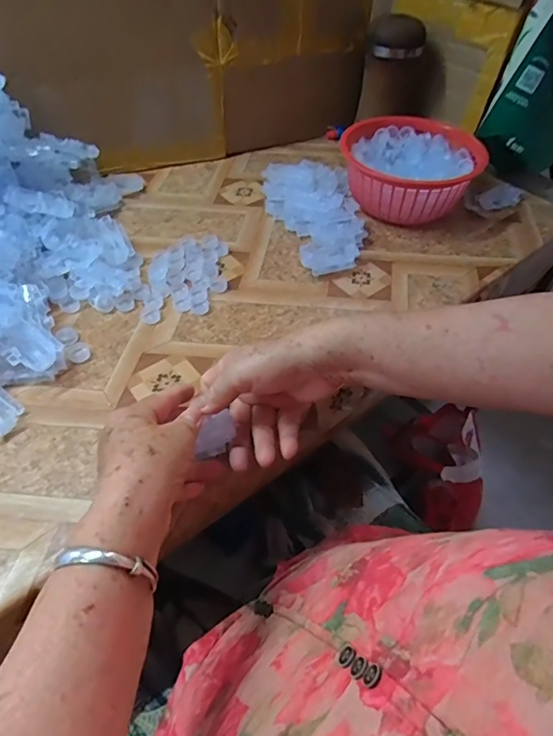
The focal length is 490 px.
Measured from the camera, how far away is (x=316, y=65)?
2.608 ft

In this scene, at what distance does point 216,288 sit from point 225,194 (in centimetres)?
22.7

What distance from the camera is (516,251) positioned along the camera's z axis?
65.0cm

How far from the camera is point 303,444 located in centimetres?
47.6

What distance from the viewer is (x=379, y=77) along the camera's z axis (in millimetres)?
787

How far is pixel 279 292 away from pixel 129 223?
0.248 meters

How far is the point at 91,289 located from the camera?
1.742 ft

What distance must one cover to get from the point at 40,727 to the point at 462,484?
3.005 ft

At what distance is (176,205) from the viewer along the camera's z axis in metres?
0.691

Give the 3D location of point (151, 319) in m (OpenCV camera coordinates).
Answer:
(-0.135, -0.053, 0.526)

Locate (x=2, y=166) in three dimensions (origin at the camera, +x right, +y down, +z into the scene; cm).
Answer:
(-31.6, -23.3, 56.0)

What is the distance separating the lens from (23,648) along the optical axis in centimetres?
21.6

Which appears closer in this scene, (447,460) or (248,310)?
(248,310)

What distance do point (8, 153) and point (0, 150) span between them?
0.060ft

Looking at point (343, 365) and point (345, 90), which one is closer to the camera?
point (343, 365)

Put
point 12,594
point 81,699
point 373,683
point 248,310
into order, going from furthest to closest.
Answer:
point 248,310
point 12,594
point 373,683
point 81,699

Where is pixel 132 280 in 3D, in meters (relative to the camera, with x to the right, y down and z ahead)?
(-0.165, -0.101, 0.555)

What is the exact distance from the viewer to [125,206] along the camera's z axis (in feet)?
2.234

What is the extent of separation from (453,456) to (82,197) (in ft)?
3.047

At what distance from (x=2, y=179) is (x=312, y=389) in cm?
45.7

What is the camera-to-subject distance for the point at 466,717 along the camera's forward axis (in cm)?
18.6

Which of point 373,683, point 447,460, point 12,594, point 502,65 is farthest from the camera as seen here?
point 447,460

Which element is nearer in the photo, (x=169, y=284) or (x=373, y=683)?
(x=373, y=683)
